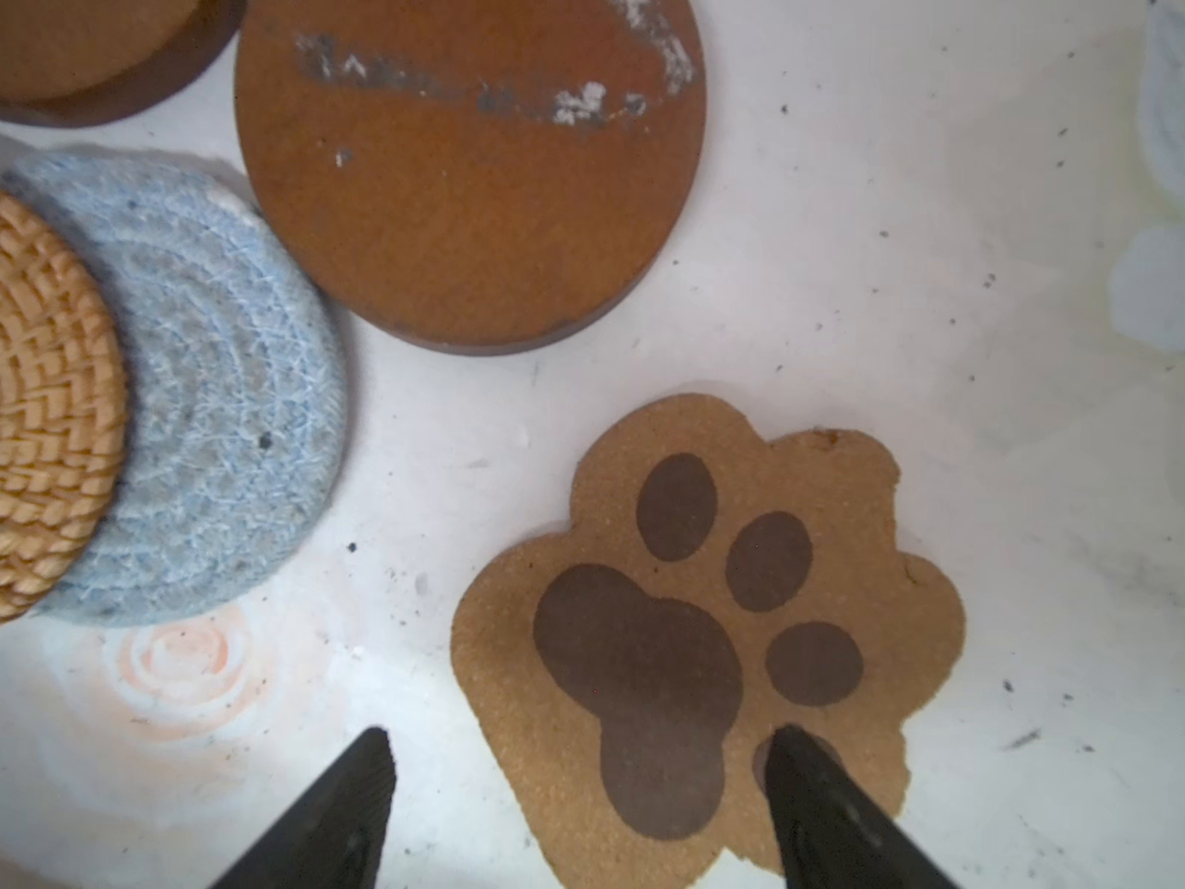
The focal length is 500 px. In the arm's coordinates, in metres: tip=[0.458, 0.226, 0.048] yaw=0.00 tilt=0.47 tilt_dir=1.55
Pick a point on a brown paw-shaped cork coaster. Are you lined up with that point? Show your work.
Brown paw-shaped cork coaster: at (692, 616)
Where the gripper would land: (574, 687)
Gap right in the image ≈ 0.030 m
Gap up in the image ≈ 0.016 m
Image right, in the arm's axes = (cos(yaw), sin(yaw)) = (cos(0.00), sin(0.00)) = (1.000, 0.000)
Image up, in the arm's axes = (-sin(yaw), cos(yaw)) = (0.000, 1.000)
Move = gap right × image right + gap up × image up = 0.030 × (1.000, 0.000) + 0.016 × (0.000, 1.000) = (0.030, 0.016) m
Target = tip + move = (0.458, 0.226) + (0.030, 0.016) = (0.488, 0.242) m
Length of the move = √(0.030² + 0.016²) = 0.034 m
Lined up (within 0.02 m)? 0.034 ≥ 0.02, so no
